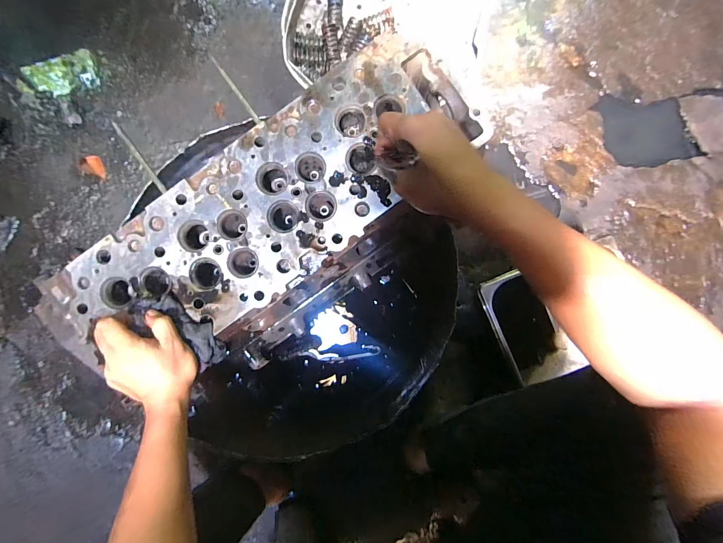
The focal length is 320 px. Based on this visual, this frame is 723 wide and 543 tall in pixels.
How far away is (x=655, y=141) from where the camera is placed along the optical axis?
0.763 metres

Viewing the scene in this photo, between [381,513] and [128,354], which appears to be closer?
[128,354]

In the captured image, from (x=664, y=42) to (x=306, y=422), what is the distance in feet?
3.938

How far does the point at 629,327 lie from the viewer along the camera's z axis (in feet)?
0.827

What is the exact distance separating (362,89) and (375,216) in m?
0.164

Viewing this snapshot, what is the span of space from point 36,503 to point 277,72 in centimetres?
108.8

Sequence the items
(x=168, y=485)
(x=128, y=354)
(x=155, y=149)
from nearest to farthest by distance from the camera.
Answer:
(x=168, y=485) < (x=128, y=354) < (x=155, y=149)

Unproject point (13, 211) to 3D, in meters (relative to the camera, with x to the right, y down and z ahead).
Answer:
(-0.764, -0.133, 0.708)

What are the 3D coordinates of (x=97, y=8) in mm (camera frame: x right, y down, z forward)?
(-586, -583, 716)

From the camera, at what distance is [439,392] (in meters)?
0.667

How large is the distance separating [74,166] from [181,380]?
0.633 meters

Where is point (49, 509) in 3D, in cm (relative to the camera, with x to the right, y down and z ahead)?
(-68.4, 52.3, 70.9)

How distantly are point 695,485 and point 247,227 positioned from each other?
18.47 inches

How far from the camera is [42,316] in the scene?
46.5 centimetres

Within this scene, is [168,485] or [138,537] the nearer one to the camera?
[138,537]

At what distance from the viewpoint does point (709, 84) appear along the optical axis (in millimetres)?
775

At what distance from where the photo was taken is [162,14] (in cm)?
71.6

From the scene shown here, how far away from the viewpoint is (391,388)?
0.697 meters

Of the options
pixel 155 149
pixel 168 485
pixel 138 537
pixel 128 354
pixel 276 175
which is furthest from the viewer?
pixel 155 149

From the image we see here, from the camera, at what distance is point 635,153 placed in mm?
752

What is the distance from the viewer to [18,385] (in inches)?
27.97

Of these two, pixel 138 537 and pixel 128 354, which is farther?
pixel 128 354

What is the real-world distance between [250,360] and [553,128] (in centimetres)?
80.8
